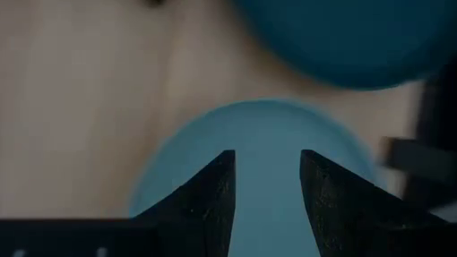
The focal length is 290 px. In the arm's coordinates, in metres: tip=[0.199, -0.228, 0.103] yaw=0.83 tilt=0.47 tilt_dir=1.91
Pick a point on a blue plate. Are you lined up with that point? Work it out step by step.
Blue plate: pixel (266, 128)
Where the gripper would land: (226, 149)
Offset right in the image ~ 0.028 m
Offset up in the image ~ 0.014 m
Image right, in the arm's axes = (cos(yaw), sin(yaw)) = (cos(0.83), sin(0.83)) = (0.675, 0.738)
Image up, in the arm's axes = (-sin(yaw), cos(yaw)) = (-0.738, 0.675)
Move = offset right * image right + offset up * image up = 0.028 * (0.675, 0.738) + 0.014 * (-0.738, 0.675) = (0.009, 0.030) m
New position = tip + move = (0.199, -0.228) + (0.009, 0.030) = (0.208, -0.198) m
Length of the move = sqrt(0.009**2 + 0.030**2) = 0.031 m
Lined up (within 0.02 m)? 0.031 >= 0.02, so no
